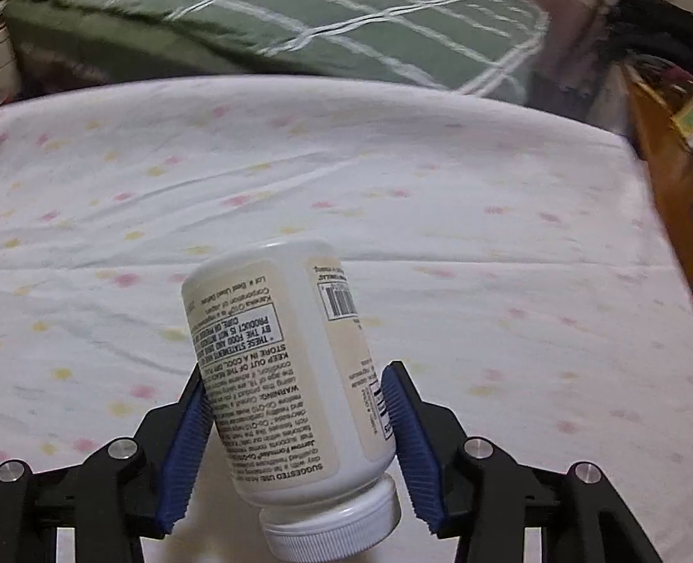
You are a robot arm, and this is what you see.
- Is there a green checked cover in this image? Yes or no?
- yes
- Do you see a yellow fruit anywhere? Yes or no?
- no
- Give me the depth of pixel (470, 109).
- 26.9 cm
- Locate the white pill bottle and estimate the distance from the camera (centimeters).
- (285, 369), 9.0 cm
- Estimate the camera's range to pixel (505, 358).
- 19.4 cm
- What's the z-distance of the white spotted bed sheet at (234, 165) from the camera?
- 22.1 cm
